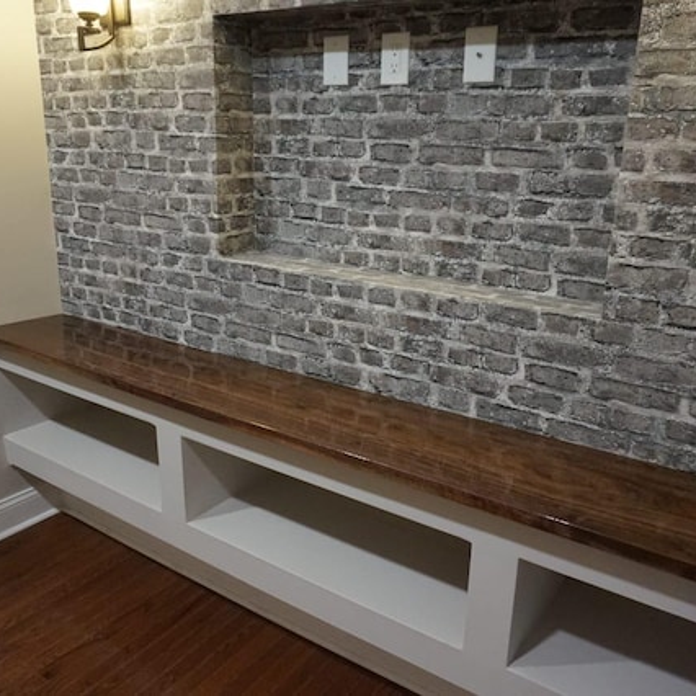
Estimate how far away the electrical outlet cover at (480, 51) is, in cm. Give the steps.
Endpoints: (481, 26), (478, 83)
True size ≈ 16.5 cm
Size in pixels = √((481 - 478)² + (83 - 26)²) = 57 px
Focal length ≈ 660 px
Depth = focal length × true size / size in pixels = 660 × 16.5 / 57 = 191.1 cm
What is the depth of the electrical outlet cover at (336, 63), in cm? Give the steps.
Endpoints: (336, 35), (336, 86)
True size ≈ 16.7 cm
Size in pixels = 86 - 35 = 51 px
Depth = focal length × true size / size in pixels = 660 × 16.7 / 51 = 216.1 cm
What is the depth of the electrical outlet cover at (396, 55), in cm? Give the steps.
Endpoints: (395, 32), (394, 85)
True size ≈ 16.5 cm
Size in pixels = √((395 - 394)² + (85 - 32)²) = 53 px
Depth = focal length × true size / size in pixels = 660 × 16.5 / 53 = 205.5 cm
